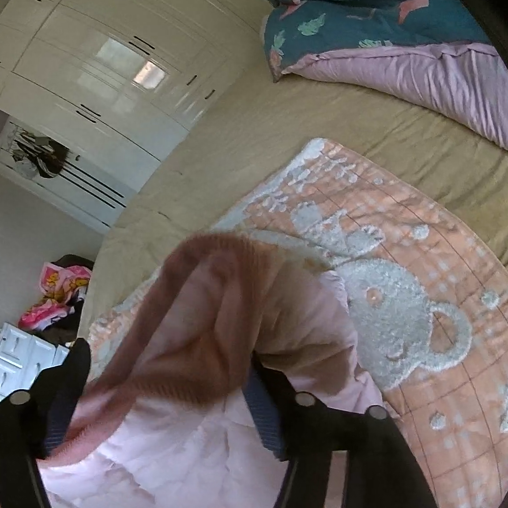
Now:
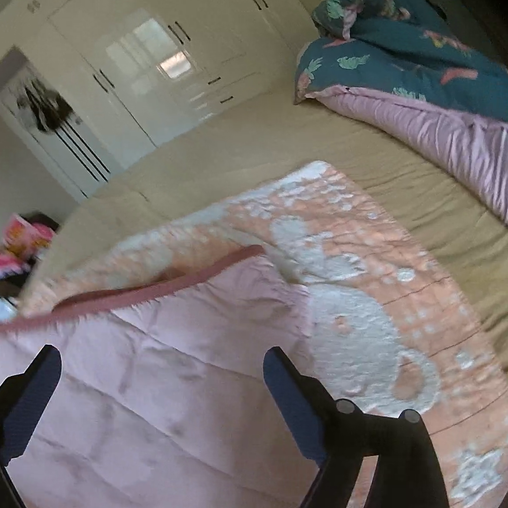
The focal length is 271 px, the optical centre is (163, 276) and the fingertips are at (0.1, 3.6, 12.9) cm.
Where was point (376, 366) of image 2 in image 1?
[412, 327]
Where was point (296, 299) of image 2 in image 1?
[328, 284]
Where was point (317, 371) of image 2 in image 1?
[360, 345]
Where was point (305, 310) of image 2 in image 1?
[338, 292]
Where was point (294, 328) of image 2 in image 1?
[332, 312]
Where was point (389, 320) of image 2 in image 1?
[415, 280]
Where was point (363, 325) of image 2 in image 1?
[392, 292]
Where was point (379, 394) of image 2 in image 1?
[420, 352]
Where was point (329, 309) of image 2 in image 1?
[360, 284]
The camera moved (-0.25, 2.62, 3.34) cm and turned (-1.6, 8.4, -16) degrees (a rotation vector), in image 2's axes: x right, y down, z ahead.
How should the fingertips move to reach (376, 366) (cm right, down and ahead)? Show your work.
Match in image 1: (412, 327)
Lens distortion: too large to triangulate
Depth by eye ≈ 19.8 cm
Right of the camera ≈ 21.5 cm
Down from the camera ≈ 9.1 cm
From the fingertips = (right, down, depth) − fingertips = (21.5, 9.1, 19.8) − (0.1, 3.6, 12.9) = (21.4, 5.5, 6.9) cm
Between the fingers? no
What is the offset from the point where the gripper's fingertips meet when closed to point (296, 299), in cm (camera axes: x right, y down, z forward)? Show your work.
Match in image 1: (328, 284)
Lens distortion: too large to triangulate
Depth by eye ≈ 29.3 cm
Right of the camera ≈ 15.8 cm
Down from the camera ≈ 2.7 cm
From the fingertips = (right, down, depth) − fingertips = (15.8, 2.7, 29.3) − (0.1, 3.6, 12.9) = (15.7, -0.9, 16.4) cm
Between the fingers? no
